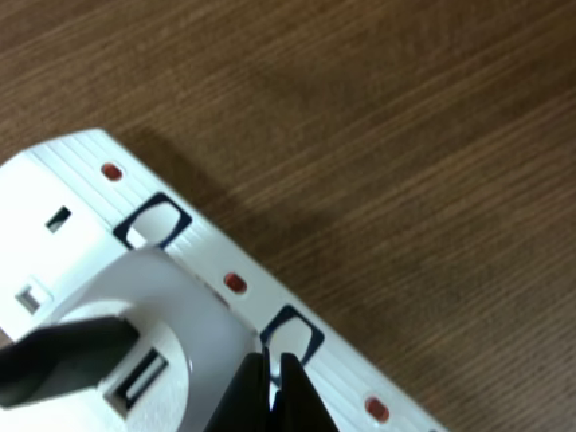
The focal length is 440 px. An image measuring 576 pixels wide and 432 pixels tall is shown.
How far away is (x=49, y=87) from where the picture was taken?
0.169 metres

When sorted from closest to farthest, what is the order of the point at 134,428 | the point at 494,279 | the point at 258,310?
the point at 134,428 < the point at 258,310 < the point at 494,279

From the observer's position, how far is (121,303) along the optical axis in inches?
3.71

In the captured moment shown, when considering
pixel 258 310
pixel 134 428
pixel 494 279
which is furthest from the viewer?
pixel 494 279

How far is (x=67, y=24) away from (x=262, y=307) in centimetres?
14.2

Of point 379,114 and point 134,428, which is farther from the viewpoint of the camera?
point 379,114

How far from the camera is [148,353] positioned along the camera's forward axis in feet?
0.302

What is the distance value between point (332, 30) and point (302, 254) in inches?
3.53

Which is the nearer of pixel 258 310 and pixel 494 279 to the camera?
pixel 258 310

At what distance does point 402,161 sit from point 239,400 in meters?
0.115

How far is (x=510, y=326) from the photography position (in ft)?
0.489

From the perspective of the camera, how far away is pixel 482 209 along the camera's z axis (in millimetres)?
157

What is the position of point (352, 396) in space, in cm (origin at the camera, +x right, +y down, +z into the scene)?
(1.8, 5.2, 12.6)

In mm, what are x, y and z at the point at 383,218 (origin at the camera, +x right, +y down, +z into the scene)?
(34, 1, 158)

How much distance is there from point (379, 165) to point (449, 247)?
3.8cm

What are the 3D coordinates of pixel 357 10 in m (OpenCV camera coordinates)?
(0.028, -0.082, 0.174)

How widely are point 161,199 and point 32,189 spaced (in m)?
0.040

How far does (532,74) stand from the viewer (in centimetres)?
16.7

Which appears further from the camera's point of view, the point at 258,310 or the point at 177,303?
the point at 258,310

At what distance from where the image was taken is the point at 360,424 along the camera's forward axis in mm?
123

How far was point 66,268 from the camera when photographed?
0.128 metres

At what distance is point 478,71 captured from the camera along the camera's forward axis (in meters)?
0.168

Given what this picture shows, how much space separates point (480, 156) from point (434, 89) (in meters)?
0.031
